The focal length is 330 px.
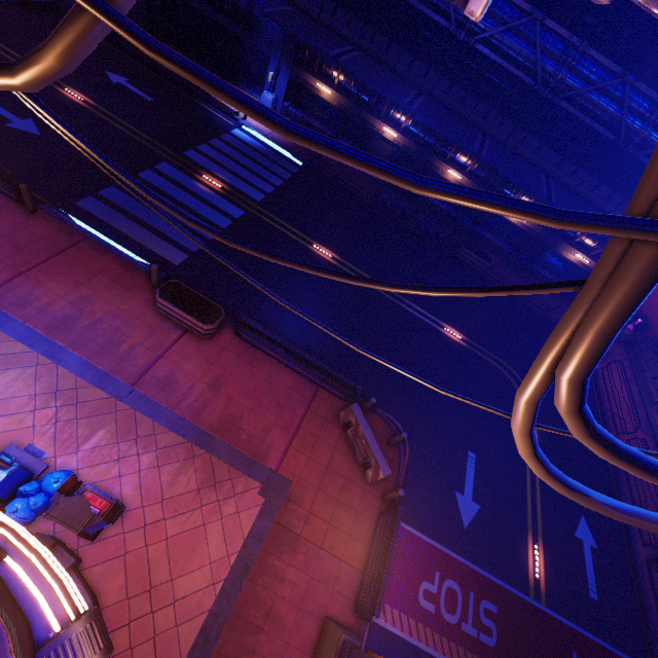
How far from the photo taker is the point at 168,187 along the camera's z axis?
15164 mm

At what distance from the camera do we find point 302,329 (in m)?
13.6

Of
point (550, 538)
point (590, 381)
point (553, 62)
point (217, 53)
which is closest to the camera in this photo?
point (550, 538)

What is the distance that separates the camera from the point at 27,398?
8.64 metres

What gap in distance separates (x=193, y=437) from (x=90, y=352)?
404cm

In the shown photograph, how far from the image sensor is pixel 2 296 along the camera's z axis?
9.77m

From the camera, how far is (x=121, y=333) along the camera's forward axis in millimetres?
10508

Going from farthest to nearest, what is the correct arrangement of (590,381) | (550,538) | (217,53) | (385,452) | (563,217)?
(217,53) > (590,381) > (550,538) > (385,452) > (563,217)

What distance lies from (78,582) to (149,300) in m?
7.88

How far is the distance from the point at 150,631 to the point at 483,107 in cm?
2575

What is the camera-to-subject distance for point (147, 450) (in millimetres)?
9023

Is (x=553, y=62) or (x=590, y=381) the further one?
(x=590, y=381)

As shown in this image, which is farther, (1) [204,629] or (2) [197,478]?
(2) [197,478]

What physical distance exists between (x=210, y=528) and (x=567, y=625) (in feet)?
40.2

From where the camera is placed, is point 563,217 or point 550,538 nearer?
point 563,217

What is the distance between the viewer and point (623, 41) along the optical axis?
89.3 feet

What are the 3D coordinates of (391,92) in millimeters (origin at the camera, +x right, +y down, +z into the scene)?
(3134, -11941, 16578)

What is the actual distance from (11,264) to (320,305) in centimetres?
1060

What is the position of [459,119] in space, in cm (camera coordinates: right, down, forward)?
(728, -1171, 1841)

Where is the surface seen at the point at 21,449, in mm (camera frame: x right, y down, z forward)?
(-7429, 2915, 7938)

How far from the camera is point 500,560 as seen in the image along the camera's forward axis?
11359 millimetres

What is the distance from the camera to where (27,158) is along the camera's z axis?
13062 millimetres

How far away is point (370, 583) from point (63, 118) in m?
22.2
